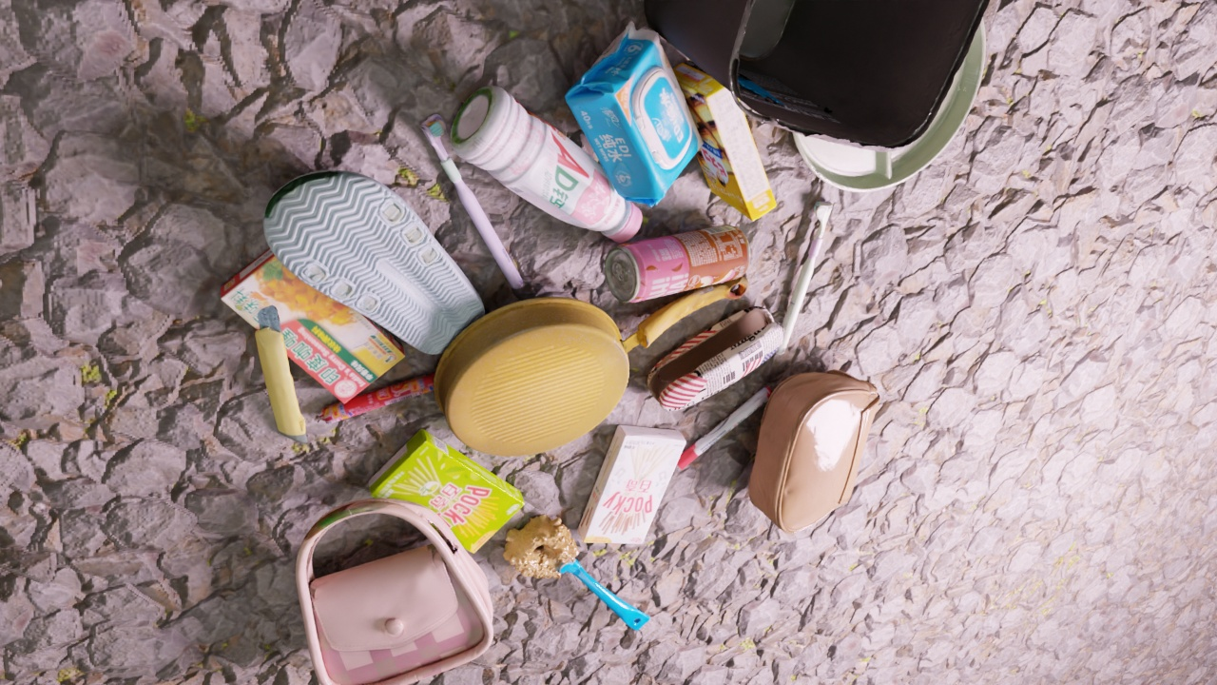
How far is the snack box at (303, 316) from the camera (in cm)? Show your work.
Edge pixels: (243, 268), (376, 380)
Physical size ≈ 15.9 cm
Size in the image = √((376 - 243)² + (380 - 268)²) = 174 px
Focal length ≈ 870 px
Distance = focal length · physical size / size in the image = 870 · 15.9 / 174 = 79.5 cm
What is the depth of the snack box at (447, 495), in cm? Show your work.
Edge pixels: (391, 458), (502, 528)
Physical size ≈ 14.2 cm
Size in the image = √((502 - 391)² + (528 - 458)²) = 131 px
Distance = focal length · physical size / size in the image = 870 · 14.2 / 131 = 94.3 cm
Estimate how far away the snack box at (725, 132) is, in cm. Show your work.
Edge pixels: (699, 69), (752, 220)
Physical size ≈ 15.0 cm
Size in the image = √((752 - 699)² + (220 - 69)²) = 160 px
Distance = focal length · physical size / size in the image = 870 · 15.0 / 160 = 81.6 cm
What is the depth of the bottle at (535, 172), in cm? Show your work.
Edge pixels: (461, 106), (635, 235)
Physical size ≈ 19.6 cm
Size in the image = √((635 - 461)² + (235 - 106)²) = 217 px
Distance = focal length · physical size / size in the image = 870 · 19.6 / 217 = 78.6 cm
